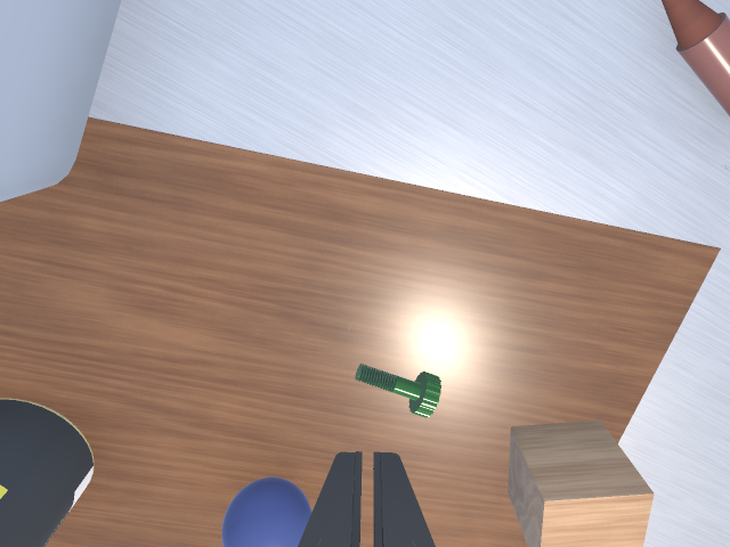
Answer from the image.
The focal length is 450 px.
Compute the depth of the cube near 576,487 in camera coordinates. (in cm) No need to be exact. Just the number.
19
Compute the depth of the ball near 266,515 in camera coordinates. (in cm) No need to be exact. Just the number.
20
Compute the depth of the bolt near 416,391 in camera coordinates. (in cm) No need to be exact. Just the number.
20
Compute the depth of pixel 640,448 in camera coordinates. (in cm) No need to be exact. Just the number.
23
Compute the depth of pixel 64,425 in camera coordinates. (in cm) No need to be exact. Just the number.
21
